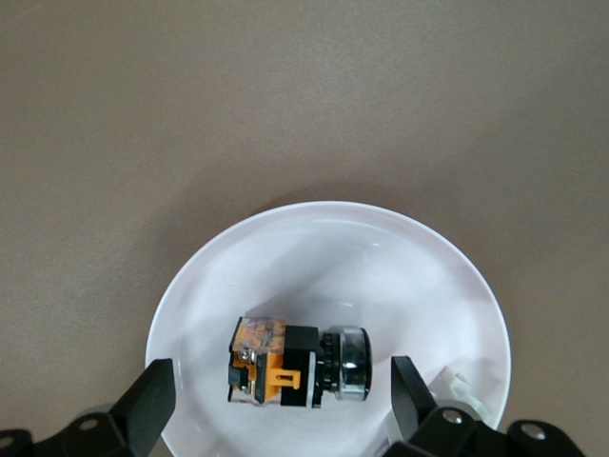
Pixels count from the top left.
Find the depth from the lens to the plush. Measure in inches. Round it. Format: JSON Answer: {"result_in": null}
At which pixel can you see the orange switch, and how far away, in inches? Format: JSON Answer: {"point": [284, 367], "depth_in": 7}
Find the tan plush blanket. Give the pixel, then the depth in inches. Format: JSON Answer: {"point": null, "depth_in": null}
